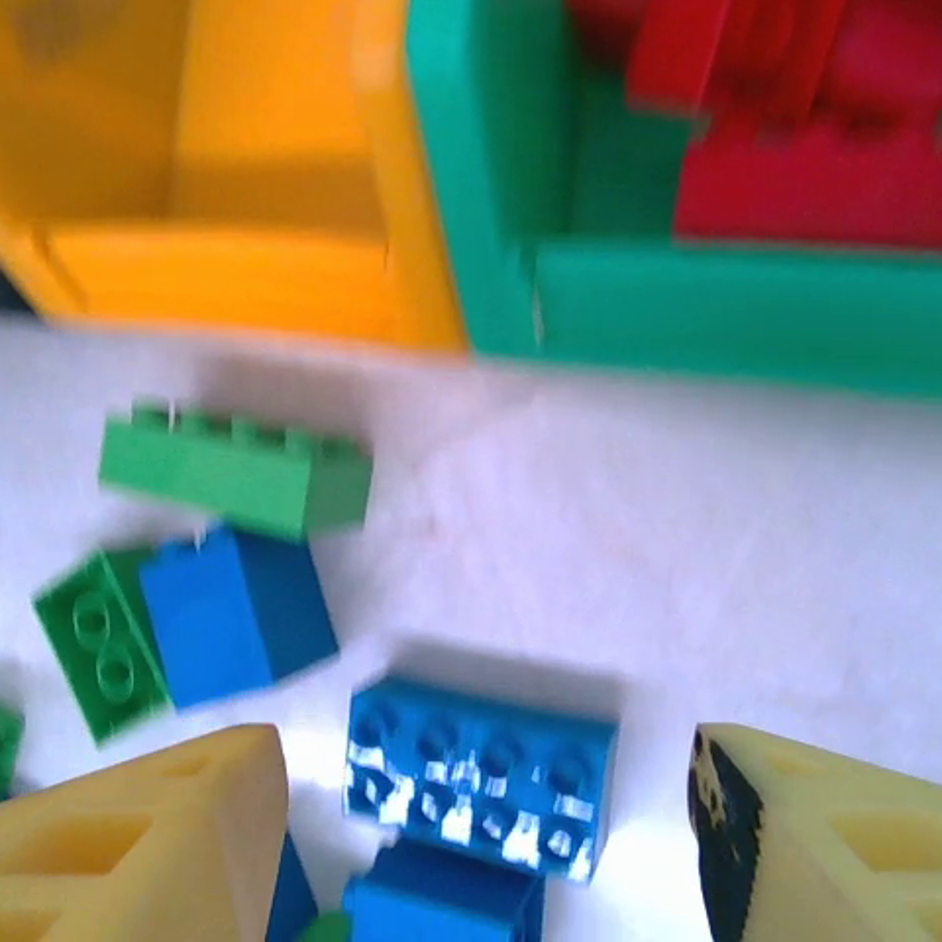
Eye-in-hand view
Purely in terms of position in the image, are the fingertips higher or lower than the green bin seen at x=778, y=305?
Lower.
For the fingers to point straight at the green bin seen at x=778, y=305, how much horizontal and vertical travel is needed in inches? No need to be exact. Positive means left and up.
(-2, +2)
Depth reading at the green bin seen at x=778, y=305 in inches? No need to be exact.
5
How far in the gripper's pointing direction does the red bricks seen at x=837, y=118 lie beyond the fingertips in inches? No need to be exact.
4
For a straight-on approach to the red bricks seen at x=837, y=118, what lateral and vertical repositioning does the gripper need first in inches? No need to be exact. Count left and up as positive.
(-3, +3)
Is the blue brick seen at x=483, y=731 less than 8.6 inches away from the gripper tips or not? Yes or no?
Yes.
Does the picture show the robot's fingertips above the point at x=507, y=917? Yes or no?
Yes.
